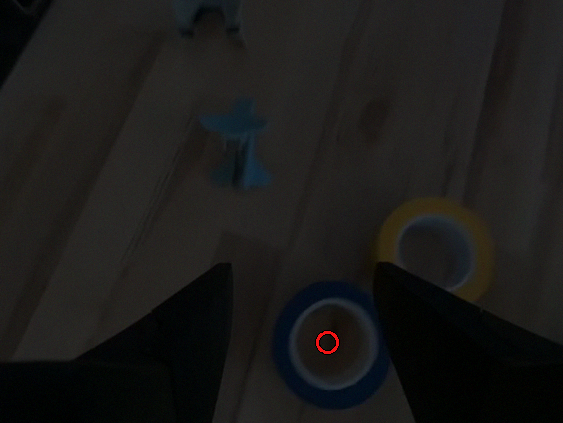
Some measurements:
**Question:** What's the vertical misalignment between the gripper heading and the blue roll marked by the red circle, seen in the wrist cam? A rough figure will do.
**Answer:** 9 cm down.

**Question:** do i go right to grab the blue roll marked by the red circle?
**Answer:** Yep.

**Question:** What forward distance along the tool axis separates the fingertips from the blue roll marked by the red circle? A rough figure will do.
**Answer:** 8 cm.

